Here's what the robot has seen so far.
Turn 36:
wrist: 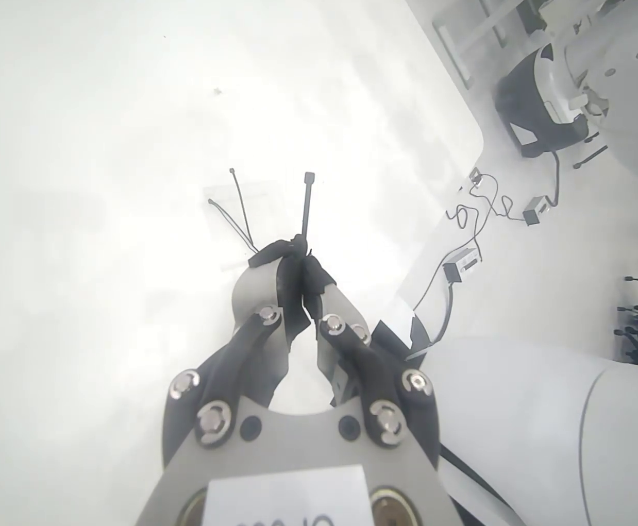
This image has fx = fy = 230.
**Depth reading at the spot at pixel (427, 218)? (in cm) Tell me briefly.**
Maybe 47.6 cm.

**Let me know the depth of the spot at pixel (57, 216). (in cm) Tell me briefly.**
Around 22.2 cm.

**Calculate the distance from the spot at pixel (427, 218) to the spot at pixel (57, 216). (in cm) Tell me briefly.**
The distance is about 55.1 cm.

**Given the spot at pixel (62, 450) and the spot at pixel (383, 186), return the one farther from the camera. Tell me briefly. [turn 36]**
The spot at pixel (383, 186) is further away.

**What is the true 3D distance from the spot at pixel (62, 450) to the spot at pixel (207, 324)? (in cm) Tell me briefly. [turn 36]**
I'd say 17.1 cm.

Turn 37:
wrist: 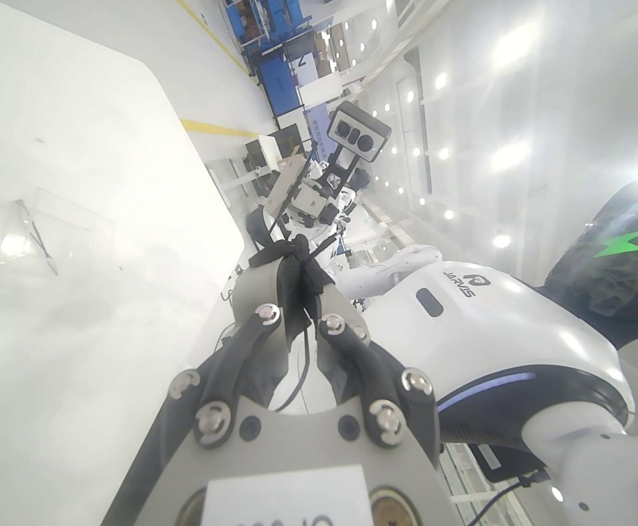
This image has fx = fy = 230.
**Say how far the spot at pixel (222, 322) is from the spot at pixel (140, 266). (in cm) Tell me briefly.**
Approximately 140.9 cm.

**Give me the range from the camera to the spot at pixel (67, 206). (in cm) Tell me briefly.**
Depth: 32.3 cm.

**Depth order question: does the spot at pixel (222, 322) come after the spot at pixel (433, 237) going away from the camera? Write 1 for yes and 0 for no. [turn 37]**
0

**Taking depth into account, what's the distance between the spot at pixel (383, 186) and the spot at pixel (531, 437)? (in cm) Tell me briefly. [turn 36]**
approx 38.5 cm

